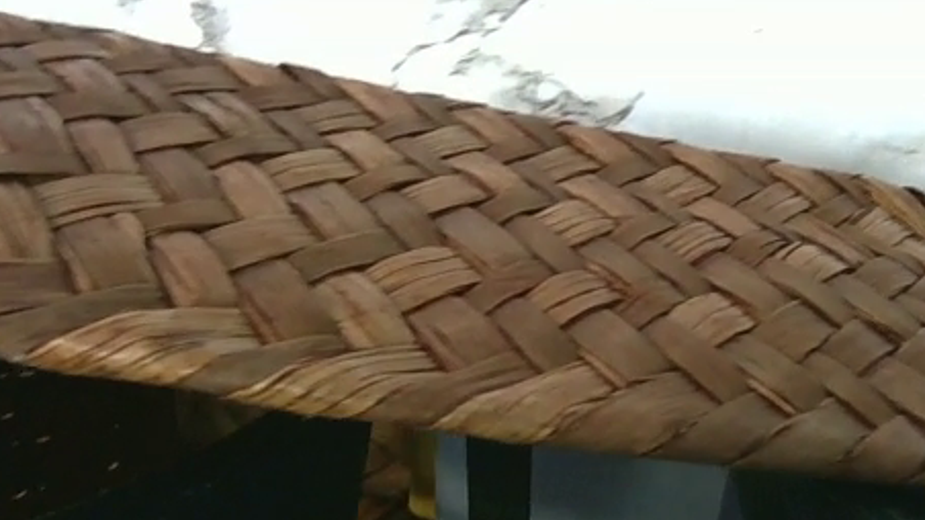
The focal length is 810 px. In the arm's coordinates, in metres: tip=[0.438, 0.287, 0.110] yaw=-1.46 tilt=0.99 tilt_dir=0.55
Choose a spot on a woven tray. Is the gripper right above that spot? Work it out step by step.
Woven tray: pixel (291, 238)
Where the gripper would land: (733, 344)
Offset right in the image ≈ 0.018 m (measured parallel to the ground, though from here the point appears left of the landing spot)
Offset up in the image ≈ 0.025 m
Image right, in the arm's axes = (cos(yaw), sin(yaw)) = (cos(-1.46), sin(-1.46)) = (0.111, -0.994)
Image up, in the arm's axes = (-sin(yaw), cos(yaw)) = (0.994, 0.111)
Move = offset right * image right + offset up * image up = 0.018 * (0.111, -0.994) + 0.025 * (0.994, 0.111) = (0.027, -0.015) m
New position = tip + move = (0.438, 0.287) + (0.027, -0.015) = (0.465, 0.272) m
Distance to move = sqrt(0.027^2 + (-0.015)^2) = 0.031 m
Lined up (within 0.02 m)? 0.031 >= 0.02, so no
